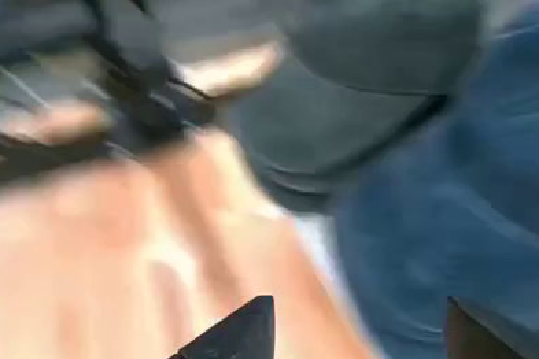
- Which way and how far, on each of its three axes, should the hand travel to reach the hat @ (380, 44), in m?
- 0.031 metres right / 0.073 metres up / 0.262 metres forward
